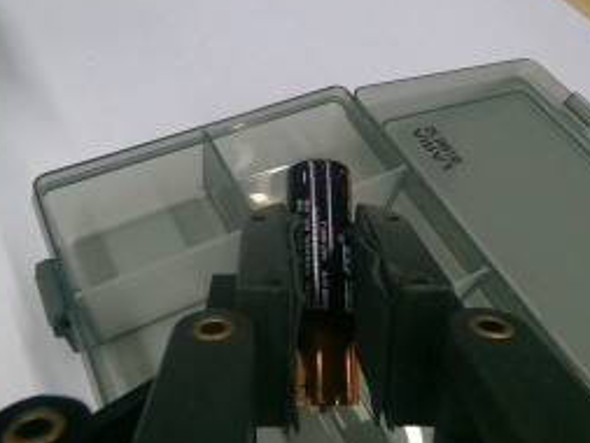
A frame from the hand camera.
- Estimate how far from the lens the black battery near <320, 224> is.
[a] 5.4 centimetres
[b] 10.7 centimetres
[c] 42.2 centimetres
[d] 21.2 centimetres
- b
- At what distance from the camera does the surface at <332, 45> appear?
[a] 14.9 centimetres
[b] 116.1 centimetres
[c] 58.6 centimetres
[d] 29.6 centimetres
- d
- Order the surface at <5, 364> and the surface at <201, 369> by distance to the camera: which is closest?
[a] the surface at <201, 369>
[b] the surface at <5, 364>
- a
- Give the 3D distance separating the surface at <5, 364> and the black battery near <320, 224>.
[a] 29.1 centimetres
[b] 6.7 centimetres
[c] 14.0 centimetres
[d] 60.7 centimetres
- c
